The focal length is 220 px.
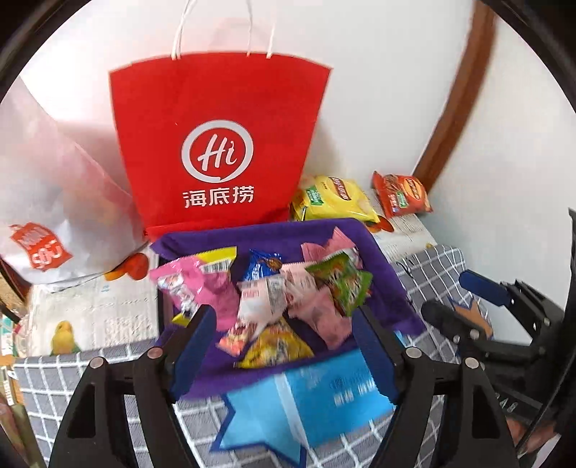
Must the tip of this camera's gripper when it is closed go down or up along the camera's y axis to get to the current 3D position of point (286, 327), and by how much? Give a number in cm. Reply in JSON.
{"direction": "down", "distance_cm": 5.2}

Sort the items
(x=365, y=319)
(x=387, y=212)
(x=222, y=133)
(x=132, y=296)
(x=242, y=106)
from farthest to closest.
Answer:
1. (x=387, y=212)
2. (x=132, y=296)
3. (x=222, y=133)
4. (x=242, y=106)
5. (x=365, y=319)

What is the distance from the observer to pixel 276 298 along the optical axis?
0.25m

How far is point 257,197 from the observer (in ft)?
0.98

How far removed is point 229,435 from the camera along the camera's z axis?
0.18m

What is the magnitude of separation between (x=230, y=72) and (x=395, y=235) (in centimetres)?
42.8

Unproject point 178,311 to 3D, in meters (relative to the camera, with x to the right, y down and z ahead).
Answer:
(-0.133, 0.077, 0.248)

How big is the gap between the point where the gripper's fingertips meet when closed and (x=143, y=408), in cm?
9.8

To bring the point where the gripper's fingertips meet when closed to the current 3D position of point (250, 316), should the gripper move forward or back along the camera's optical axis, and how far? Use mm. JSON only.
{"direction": "forward", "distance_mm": 106}

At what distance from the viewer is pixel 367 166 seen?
0.49m

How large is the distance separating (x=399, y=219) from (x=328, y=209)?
0.746 ft

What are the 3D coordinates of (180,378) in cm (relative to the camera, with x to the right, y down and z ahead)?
(-3.8, 4.8, 6.6)

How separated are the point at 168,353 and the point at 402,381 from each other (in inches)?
3.46

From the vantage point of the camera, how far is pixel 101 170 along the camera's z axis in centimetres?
21.4

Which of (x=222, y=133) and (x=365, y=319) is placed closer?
(x=365, y=319)

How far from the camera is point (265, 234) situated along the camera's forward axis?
34.0 cm

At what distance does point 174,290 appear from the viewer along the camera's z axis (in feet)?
0.70

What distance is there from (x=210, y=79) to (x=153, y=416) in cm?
24.0

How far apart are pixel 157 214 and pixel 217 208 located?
8.6 cm

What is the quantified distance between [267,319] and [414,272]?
1.003ft

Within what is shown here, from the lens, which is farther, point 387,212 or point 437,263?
point 387,212

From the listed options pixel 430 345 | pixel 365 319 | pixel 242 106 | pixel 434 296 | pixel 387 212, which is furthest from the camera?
pixel 387 212

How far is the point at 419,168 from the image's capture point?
0.55m

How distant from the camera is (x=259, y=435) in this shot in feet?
0.60

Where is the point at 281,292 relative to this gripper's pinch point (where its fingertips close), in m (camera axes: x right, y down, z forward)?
(-0.003, 0.016, 0.128)

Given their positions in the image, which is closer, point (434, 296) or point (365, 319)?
point (365, 319)

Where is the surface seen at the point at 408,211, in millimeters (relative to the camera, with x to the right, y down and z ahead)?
(315, -97, 492)
